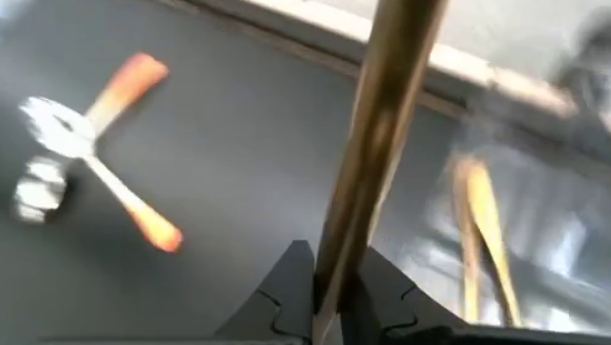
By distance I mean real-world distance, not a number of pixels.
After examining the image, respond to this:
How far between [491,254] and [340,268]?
0.236m

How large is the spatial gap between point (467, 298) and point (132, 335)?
0.257 meters

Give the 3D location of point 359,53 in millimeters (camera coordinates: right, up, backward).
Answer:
(45, 99, -345)

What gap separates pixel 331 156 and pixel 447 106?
9.8cm

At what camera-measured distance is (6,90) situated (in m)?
0.429

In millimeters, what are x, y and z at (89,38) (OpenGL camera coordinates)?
(-240, 148, -431)

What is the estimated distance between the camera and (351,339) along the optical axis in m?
0.080

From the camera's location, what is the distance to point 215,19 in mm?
404

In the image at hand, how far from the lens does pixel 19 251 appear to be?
0.356 meters

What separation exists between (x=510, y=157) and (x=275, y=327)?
0.286 metres

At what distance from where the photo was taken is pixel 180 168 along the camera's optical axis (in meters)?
0.355

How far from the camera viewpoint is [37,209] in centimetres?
35.9

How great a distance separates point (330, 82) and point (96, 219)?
0.805 ft

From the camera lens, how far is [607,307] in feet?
0.849

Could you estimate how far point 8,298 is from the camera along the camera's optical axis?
34.2 cm

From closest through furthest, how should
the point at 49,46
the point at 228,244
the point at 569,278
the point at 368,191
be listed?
the point at 368,191, the point at 569,278, the point at 228,244, the point at 49,46

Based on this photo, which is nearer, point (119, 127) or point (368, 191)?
point (368, 191)

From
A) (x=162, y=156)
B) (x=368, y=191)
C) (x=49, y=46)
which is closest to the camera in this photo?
(x=368, y=191)

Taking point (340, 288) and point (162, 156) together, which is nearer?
point (340, 288)

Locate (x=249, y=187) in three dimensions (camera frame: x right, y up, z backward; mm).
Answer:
(-47, -13, -337)

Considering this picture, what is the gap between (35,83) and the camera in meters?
0.424

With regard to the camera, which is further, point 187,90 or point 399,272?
point 187,90
